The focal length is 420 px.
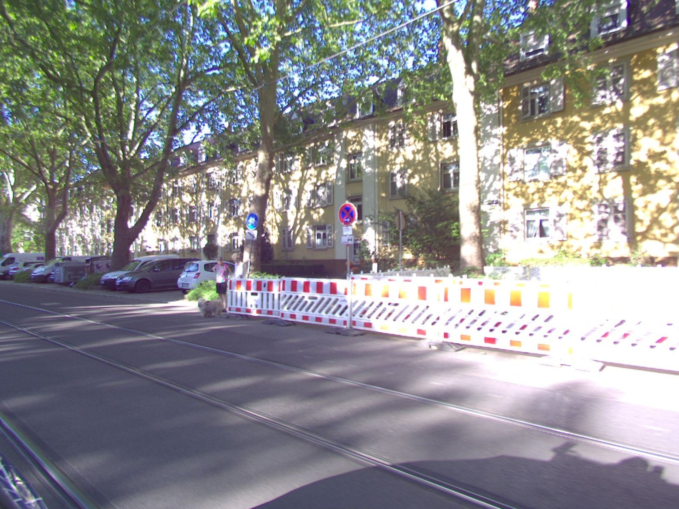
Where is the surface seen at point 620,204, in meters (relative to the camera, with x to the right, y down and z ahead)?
(12.02, -2.09, 18.26)

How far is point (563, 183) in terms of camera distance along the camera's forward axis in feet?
64.6

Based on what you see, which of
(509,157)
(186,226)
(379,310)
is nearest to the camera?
(379,310)

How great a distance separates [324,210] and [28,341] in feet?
76.6

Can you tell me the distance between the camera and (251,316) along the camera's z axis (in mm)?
11197

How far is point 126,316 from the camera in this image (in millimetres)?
11446

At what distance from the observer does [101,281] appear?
21.5 m

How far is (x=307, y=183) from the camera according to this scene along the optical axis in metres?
31.3

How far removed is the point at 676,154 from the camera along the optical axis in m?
17.0

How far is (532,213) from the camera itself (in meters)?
21.1

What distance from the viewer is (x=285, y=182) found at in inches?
1290

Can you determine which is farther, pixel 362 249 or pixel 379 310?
pixel 362 249

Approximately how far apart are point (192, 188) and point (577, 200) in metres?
34.0

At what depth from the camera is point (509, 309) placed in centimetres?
815

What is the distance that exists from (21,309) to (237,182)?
2487cm

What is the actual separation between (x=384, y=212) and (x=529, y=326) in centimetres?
1507

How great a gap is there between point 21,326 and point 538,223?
20346mm

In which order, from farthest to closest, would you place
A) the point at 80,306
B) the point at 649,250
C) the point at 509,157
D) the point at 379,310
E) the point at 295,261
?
the point at 295,261
the point at 509,157
the point at 649,250
the point at 80,306
the point at 379,310

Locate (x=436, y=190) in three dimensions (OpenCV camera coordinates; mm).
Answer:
(4581, -2932, 20203)

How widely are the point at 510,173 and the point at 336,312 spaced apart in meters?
13.9

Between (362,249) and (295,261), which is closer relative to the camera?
(362,249)

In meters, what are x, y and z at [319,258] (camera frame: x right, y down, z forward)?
(-1.39, 0.30, 30.41)

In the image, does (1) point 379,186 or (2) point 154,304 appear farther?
(1) point 379,186
